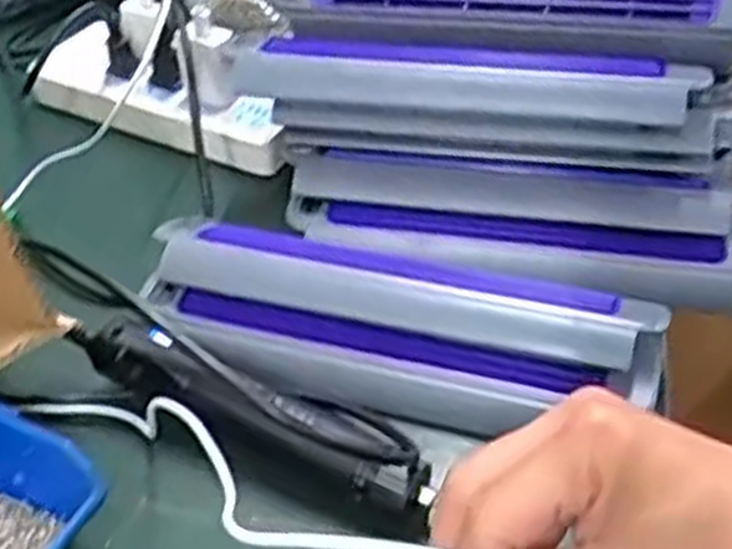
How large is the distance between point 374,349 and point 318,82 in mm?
180

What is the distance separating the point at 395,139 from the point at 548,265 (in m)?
0.127

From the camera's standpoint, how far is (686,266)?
24.49 inches

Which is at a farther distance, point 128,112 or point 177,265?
point 128,112

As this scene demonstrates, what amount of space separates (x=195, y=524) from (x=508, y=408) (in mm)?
176

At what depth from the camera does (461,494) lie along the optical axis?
343 mm

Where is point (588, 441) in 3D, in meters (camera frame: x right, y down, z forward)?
(0.072, 0.054, 0.322)

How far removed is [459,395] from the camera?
0.543 m

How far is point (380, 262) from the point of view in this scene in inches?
22.86

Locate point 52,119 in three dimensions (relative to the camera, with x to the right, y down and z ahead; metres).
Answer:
(-0.255, -0.126, 0.809)

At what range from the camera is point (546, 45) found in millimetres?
618

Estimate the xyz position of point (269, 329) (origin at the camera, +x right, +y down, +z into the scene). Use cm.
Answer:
(-5.6, 3.2, 57.2)

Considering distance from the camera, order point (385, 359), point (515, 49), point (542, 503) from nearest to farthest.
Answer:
1. point (542, 503)
2. point (385, 359)
3. point (515, 49)

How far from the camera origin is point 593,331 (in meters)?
0.543

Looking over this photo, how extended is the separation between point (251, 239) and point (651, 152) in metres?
0.251

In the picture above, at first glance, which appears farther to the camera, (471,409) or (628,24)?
(628,24)

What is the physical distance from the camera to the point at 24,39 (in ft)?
2.765

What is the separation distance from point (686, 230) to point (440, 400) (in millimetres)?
196

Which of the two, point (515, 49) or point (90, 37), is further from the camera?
point (90, 37)

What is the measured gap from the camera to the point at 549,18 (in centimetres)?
61.0

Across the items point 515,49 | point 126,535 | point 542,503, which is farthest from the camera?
point 515,49

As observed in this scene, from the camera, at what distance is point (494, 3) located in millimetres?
616

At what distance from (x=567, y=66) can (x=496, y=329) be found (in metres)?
0.176
